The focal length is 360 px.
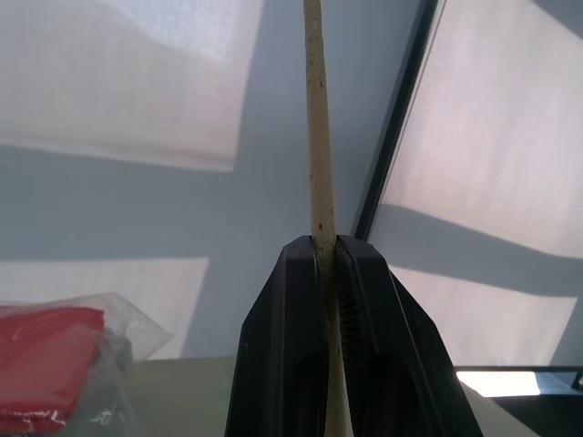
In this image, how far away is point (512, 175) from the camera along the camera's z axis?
32.91 inches

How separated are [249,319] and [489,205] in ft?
3.000

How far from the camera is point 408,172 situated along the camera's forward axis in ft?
2.532

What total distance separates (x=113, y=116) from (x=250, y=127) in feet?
0.678

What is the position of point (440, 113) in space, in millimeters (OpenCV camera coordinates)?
(310, -222, 744)

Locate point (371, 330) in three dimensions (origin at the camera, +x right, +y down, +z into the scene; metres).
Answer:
(0.014, 0.019, 0.063)

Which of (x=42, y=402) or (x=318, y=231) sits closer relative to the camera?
(x=318, y=231)

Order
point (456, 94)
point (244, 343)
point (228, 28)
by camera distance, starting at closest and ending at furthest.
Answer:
point (244, 343) < point (228, 28) < point (456, 94)

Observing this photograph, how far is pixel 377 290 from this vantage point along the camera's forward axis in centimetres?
6.9

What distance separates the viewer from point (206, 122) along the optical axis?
0.572 meters

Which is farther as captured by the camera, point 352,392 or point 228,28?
point 228,28

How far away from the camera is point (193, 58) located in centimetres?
53.5

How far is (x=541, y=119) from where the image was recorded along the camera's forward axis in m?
0.808

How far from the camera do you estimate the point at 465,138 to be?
779mm

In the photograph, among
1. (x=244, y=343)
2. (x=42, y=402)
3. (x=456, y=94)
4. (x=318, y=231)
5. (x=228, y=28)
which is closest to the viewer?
(x=244, y=343)

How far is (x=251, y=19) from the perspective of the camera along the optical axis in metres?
0.541

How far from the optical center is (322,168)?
3.77 inches

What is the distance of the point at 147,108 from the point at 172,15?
137mm

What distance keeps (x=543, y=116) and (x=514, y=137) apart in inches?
3.16

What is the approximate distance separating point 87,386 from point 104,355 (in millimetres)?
54

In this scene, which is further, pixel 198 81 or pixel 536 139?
pixel 536 139

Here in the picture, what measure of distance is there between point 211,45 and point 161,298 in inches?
16.97

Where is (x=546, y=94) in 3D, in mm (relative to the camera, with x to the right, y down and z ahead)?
(567, -280, 789)
